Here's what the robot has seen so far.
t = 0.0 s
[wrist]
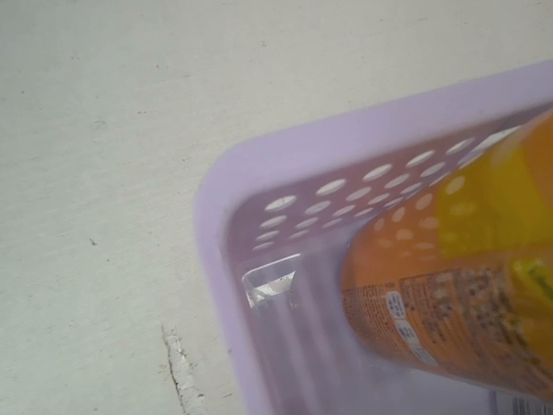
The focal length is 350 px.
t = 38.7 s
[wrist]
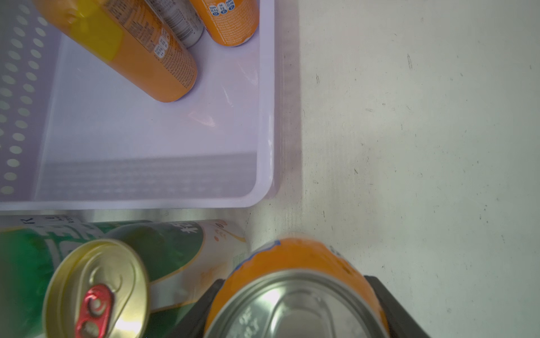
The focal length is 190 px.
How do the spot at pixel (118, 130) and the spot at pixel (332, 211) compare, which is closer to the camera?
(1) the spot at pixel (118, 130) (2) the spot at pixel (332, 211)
(2)
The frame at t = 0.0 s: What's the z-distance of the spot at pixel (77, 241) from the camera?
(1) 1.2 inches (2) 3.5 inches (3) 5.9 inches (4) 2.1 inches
(3)
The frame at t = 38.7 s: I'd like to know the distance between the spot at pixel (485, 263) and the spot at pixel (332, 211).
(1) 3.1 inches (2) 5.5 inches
(2)
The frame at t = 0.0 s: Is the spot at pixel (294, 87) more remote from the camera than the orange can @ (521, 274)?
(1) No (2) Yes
(2)
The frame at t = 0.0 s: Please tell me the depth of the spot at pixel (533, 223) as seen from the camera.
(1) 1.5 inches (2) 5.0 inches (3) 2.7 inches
(3)
